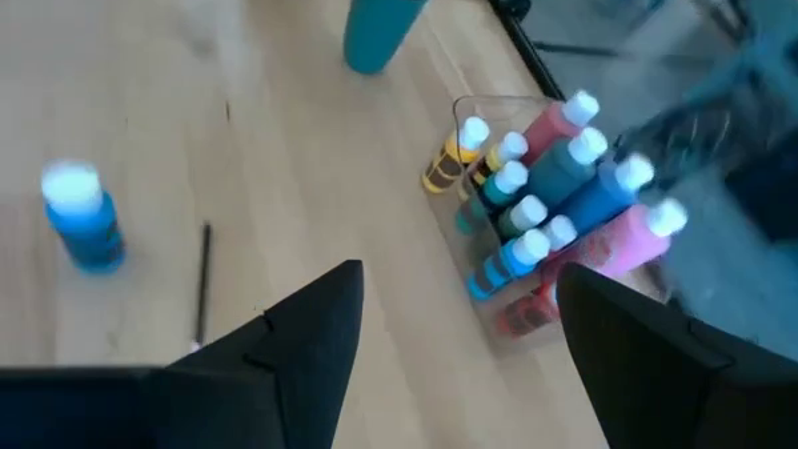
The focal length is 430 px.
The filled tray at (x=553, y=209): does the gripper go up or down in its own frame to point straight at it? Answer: down
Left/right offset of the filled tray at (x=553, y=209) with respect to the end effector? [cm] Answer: 12.0 right
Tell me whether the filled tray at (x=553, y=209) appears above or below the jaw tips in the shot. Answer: above
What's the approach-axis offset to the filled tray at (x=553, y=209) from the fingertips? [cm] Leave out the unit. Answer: 31.3
